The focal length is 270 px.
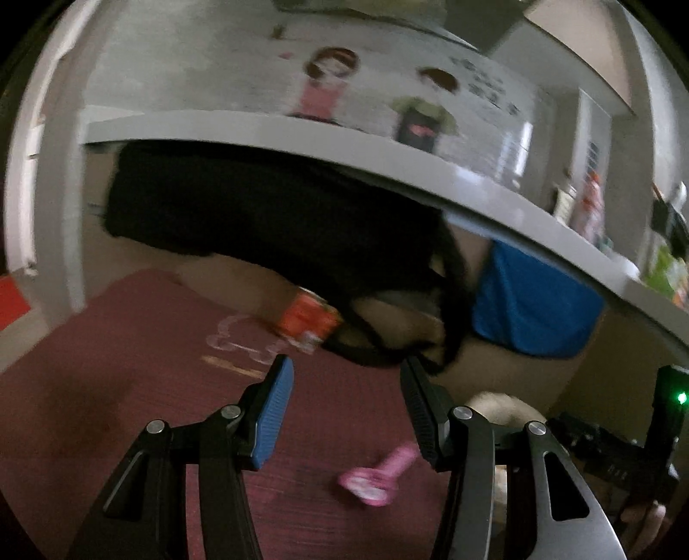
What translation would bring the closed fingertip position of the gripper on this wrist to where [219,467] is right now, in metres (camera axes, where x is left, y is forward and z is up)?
(0.032, -0.079, -0.010)

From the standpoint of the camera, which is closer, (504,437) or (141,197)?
(504,437)

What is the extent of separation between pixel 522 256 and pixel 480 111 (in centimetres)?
73.9

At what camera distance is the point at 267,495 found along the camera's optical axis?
0.585 ft

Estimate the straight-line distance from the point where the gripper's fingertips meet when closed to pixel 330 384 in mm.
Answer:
239

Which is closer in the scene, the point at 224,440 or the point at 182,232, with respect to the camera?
the point at 224,440

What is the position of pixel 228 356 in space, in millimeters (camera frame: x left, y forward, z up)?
(162, 335, -90)

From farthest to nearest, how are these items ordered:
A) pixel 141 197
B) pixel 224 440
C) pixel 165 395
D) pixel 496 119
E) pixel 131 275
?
pixel 496 119 → pixel 131 275 → pixel 141 197 → pixel 165 395 → pixel 224 440

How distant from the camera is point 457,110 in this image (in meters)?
0.733

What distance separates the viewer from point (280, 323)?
40.0 cm

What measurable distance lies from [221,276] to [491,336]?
483 millimetres

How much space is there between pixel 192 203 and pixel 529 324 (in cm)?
61.5

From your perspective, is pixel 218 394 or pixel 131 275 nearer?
pixel 218 394

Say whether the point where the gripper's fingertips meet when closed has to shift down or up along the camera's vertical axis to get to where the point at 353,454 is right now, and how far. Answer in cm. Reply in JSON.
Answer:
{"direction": "down", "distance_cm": 14.4}

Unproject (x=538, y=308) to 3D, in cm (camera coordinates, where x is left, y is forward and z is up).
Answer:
(-34.6, 38.3, -3.1)

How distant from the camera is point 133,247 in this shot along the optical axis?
41.9 centimetres

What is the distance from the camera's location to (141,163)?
0.331 metres

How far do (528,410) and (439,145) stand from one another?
85.0 centimetres

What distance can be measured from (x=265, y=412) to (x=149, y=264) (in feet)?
1.699

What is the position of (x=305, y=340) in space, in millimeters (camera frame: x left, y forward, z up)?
(60, 393, -75)

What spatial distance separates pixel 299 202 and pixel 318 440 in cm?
30.2

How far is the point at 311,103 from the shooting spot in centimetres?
77.6

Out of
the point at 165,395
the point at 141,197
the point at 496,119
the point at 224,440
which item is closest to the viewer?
the point at 224,440

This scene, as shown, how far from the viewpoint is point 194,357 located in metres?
0.307

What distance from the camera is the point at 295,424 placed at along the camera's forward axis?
0.879 feet

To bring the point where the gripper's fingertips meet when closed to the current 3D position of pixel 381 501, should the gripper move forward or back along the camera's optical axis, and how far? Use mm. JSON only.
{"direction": "forward", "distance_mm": 49}

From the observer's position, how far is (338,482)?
213 mm
